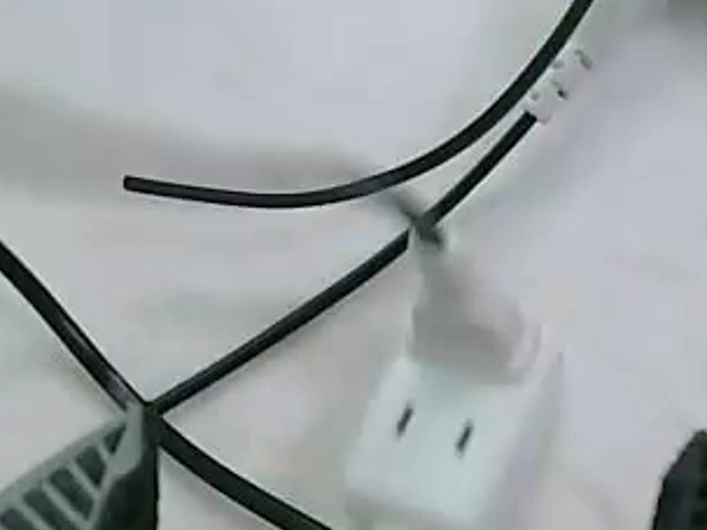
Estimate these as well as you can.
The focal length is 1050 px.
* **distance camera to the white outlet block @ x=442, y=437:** 21 centimeters.
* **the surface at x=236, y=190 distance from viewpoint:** 26 centimeters.
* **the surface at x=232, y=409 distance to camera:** 24 centimeters.
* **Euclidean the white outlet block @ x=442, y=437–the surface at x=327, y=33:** 11 centimeters.
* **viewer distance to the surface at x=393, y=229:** 25 centimeters.
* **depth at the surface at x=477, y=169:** 24 centimeters.
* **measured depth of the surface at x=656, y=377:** 23 centimeters.
